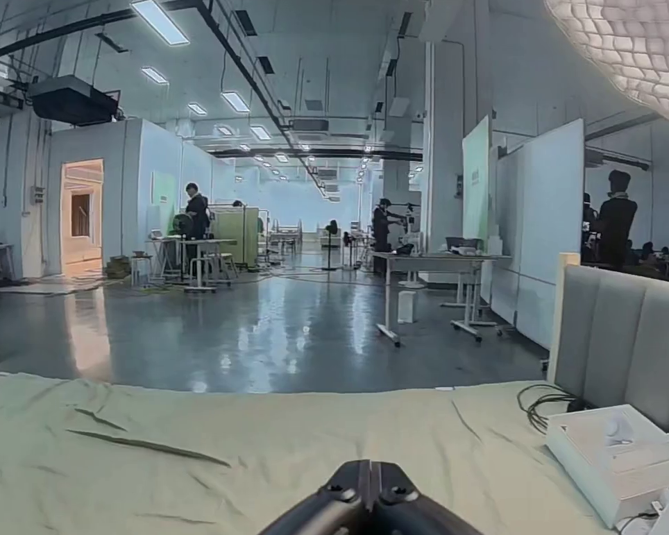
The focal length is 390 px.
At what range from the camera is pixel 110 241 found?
6.608m

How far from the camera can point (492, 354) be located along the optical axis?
9.430ft

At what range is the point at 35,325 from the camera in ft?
11.490

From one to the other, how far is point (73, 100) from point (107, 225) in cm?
236.0

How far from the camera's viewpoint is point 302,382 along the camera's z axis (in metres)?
2.380

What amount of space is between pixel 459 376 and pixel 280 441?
1.947 m

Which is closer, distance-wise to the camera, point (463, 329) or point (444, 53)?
point (463, 329)

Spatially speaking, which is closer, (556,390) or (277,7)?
(556,390)

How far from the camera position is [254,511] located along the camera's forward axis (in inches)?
20.65

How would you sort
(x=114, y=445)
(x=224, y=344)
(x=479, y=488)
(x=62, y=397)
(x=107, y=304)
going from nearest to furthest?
(x=479, y=488)
(x=114, y=445)
(x=62, y=397)
(x=224, y=344)
(x=107, y=304)

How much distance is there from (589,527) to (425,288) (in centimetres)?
541.9

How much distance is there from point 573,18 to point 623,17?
157 millimetres

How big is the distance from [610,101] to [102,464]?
8933 millimetres

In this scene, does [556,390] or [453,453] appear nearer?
[453,453]

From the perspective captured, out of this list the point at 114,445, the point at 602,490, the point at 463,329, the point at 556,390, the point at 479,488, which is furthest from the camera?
the point at 463,329

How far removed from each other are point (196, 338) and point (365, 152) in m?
5.036

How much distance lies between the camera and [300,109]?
774.8 centimetres

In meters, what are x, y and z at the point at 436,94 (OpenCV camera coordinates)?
(1.552, -2.767, 5.757)

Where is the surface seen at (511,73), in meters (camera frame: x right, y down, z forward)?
(3.083, -3.567, 6.128)

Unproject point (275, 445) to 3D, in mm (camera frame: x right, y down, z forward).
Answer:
(-123, 352, 730)

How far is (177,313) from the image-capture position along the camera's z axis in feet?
13.872

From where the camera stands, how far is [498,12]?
18.468 feet

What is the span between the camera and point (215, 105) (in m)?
7.516
